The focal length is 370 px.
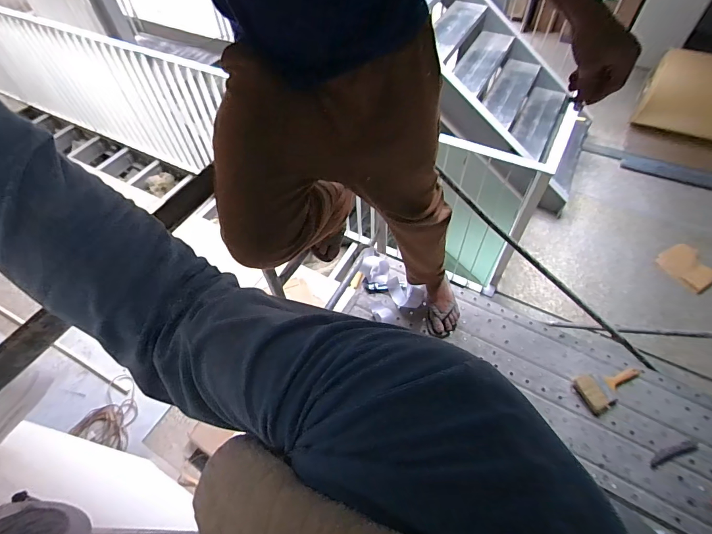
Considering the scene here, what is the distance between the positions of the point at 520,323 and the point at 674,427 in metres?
0.55

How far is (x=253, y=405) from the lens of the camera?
0.24 m

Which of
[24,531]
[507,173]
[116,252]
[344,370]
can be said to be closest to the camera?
[344,370]

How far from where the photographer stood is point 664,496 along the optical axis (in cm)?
101.3

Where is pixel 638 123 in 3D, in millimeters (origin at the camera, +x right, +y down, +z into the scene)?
(1717, -869, 2248)

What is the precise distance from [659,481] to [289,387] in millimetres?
1301

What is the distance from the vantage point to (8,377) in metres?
0.42

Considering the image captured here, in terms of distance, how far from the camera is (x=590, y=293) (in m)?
2.22

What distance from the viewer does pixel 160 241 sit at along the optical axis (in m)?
0.29

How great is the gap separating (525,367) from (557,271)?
1.40m

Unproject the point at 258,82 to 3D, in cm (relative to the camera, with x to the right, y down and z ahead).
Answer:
(-14.9, -28.1, 56.3)

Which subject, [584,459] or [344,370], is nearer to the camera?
[344,370]

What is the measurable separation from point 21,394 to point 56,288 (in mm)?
821

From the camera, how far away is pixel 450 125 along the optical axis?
2423 mm

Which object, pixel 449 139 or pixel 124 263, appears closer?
pixel 124 263

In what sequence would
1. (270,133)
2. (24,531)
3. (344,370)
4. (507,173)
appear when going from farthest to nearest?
(507,173), (270,133), (24,531), (344,370)

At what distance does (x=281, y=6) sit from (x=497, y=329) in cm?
106.3

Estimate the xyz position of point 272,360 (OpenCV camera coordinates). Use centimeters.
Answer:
(-5.4, 6.0, 23.8)

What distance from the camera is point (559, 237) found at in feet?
7.38

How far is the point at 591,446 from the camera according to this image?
1.03 metres

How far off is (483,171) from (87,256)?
1622 mm

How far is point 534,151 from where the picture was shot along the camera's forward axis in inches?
92.07

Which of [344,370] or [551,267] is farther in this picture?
[551,267]
